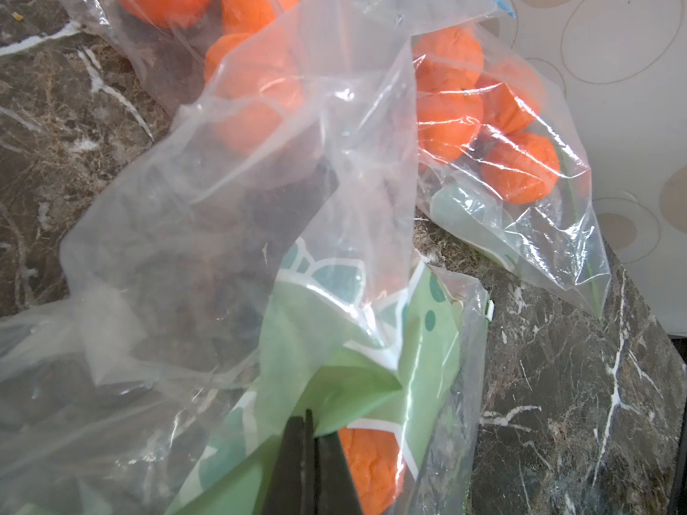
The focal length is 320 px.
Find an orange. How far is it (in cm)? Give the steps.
Pixel: (521, 168)
Endpoints: (497, 194), (550, 141)
Size in pixels = √((550 - 497)² + (194 - 141)²) = 75 px
Physical size ≈ 5.8 cm
Depth = focal length × physical size / size in pixels = 320 × 5.8 / 75 = 24.7 cm
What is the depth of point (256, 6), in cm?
19.9
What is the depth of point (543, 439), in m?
0.289
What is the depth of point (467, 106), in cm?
25.5
